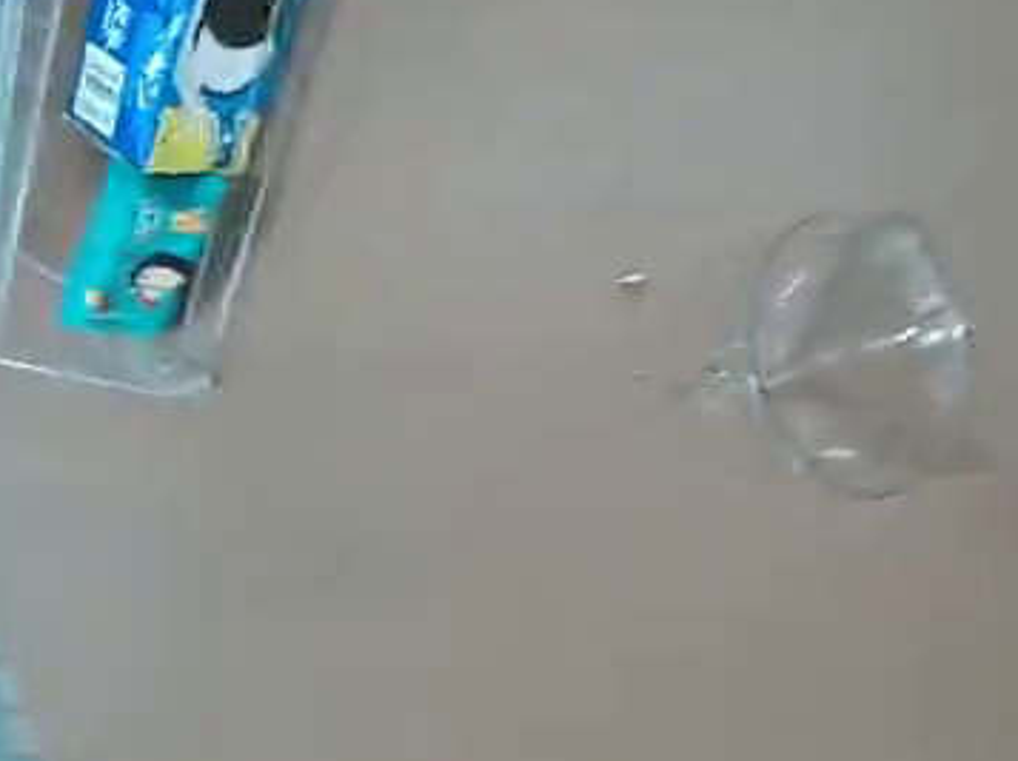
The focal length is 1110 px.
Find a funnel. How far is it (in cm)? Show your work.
Pixel: (854, 357)
Opposite edges: (837, 214), (850, 493)
Size in pixels = √((850 − 837)² + (493 − 214)²) = 279 px
True size ≈ 12.1 cm
Distance from the camera = focal length × true size / size in pixels = 1110 × 12.1 / 279 = 48.1 cm
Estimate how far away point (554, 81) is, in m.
0.489
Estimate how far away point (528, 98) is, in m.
0.496
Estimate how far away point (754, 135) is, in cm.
46.4
